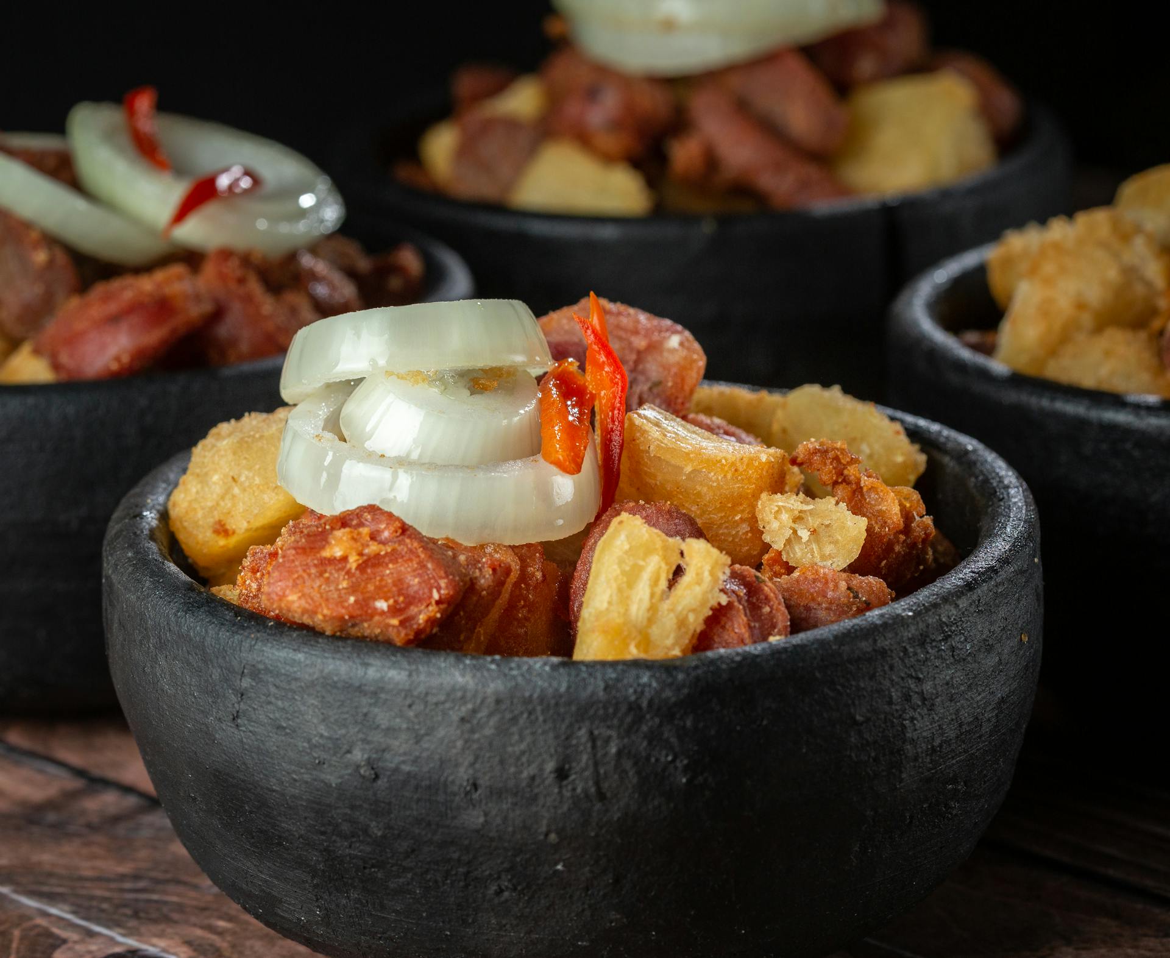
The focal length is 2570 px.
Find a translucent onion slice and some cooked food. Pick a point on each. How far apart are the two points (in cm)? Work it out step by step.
Translucent onion slice: at (431, 484), depth ≈ 37.5 cm
Cooked food: at (550, 493), depth ≈ 37.7 cm
Offset in the image plane ≈ 1.7 cm
Depth offset = 37.7 − 37.5 = 0.2 cm
Straight-line distance = √(offset in the image plane² + depth offset²) = √(1.7² + 0.2²) = 1.7 cm
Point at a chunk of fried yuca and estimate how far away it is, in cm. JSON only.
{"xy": [703, 479], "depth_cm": 38.4}
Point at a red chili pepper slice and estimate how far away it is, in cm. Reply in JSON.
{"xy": [606, 398], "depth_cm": 39.4}
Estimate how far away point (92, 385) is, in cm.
47.1
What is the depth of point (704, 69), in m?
0.641
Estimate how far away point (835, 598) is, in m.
0.371
